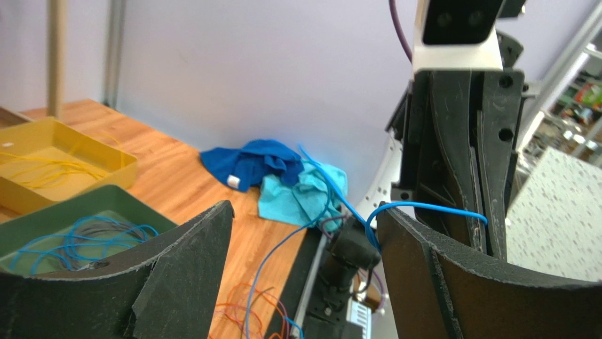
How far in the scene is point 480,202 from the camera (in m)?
0.157

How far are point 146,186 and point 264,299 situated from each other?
344mm

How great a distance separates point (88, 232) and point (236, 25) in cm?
56.2

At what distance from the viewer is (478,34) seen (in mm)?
193

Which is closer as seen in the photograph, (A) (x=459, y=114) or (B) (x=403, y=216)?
(B) (x=403, y=216)

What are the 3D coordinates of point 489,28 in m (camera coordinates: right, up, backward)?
(0.116, 0.090, -0.189)

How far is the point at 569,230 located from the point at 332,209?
6.999 feet

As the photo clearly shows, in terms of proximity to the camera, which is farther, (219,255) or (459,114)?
(459,114)

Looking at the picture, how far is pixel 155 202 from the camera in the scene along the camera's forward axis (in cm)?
60.4

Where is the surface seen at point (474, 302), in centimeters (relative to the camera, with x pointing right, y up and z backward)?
(3.6, -2.8, -6.4)

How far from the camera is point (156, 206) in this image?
1.949 ft

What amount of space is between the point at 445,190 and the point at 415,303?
11.6 cm

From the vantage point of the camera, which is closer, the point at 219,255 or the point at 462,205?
the point at 219,255

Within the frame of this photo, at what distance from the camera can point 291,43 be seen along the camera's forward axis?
2.424ft

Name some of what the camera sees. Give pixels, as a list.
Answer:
- blue cable (431,207)

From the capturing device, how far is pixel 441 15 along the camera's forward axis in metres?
0.188

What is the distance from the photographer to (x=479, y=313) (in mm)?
62

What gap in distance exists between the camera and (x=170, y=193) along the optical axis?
25.32 inches
